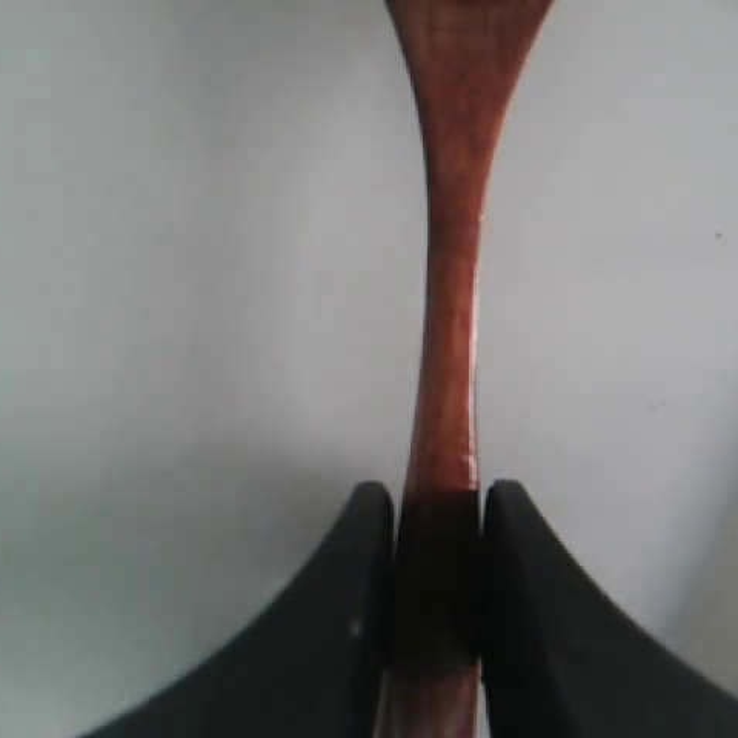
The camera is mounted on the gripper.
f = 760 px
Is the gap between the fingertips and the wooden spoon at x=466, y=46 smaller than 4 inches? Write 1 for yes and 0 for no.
1
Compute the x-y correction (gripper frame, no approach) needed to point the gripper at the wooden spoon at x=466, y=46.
0.2 inches right, 2.9 inches up
